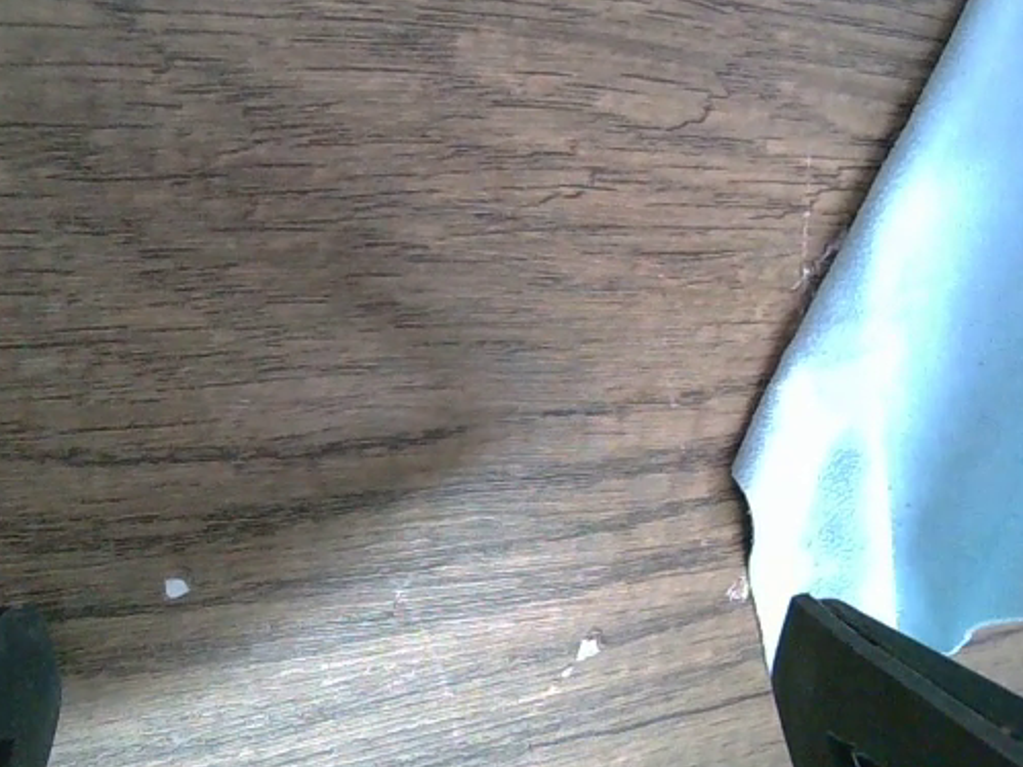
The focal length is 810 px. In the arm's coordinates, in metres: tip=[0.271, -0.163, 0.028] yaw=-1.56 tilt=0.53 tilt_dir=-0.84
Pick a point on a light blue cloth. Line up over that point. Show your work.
Light blue cloth: pixel (898, 468)
Spot straight below the gripper: (356, 588)
Gap right in the picture ≈ 0.114 m
Gap up in the picture ≈ 0.006 m
Picture right, in the arm's axes = (cos(yaw), sin(yaw)) = (cos(-1.56), sin(-1.56)) = (0.011, -1.000)
Picture up, in the arm's axes = (-sin(yaw), cos(yaw)) = (1.000, 0.011)
Move = gap right × picture right + gap up × picture up = 0.114 × (0.011, -1.000) + 0.006 × (1.000, 0.011) = (0.007, -0.114) m
New position = tip + move = (0.271, -0.163) + (0.007, -0.114) = (0.278, -0.277) m
Distance to move = √(0.007² + (-0.114)²) = 0.114 m
Lined up before moving (within 0.02 m)? 0.114 ≥ 0.02, so no
